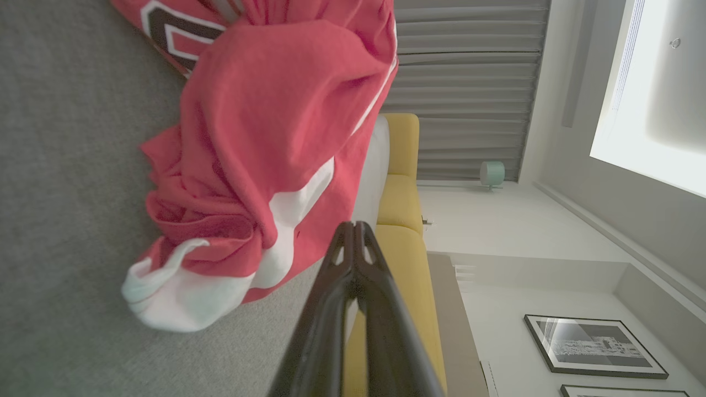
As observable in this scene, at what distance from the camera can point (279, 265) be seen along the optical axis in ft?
0.47

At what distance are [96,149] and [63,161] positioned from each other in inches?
0.55

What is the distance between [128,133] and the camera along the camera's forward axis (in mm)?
123

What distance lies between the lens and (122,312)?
12.1 centimetres

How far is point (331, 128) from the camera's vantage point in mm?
135

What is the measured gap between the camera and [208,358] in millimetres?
178

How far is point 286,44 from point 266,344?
0.836 feet

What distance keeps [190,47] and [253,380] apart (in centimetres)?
25.7

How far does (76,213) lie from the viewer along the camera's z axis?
0.337 feet

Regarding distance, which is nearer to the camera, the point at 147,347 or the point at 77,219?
the point at 77,219

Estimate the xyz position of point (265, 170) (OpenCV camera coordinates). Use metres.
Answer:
(-0.042, -0.019, 0.128)

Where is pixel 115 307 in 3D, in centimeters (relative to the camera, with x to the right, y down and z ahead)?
(-10.8, 4.4, 11.8)

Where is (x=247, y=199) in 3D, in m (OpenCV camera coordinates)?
(-0.047, -0.005, 0.121)

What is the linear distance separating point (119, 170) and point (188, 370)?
124 millimetres

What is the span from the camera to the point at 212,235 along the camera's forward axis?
4.82 inches

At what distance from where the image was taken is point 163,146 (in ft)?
0.40

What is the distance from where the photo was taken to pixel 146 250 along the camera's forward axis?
132mm

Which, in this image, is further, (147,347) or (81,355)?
(147,347)

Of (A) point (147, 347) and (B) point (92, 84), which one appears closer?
(B) point (92, 84)

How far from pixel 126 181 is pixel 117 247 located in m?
0.03

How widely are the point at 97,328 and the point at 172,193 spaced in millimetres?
67
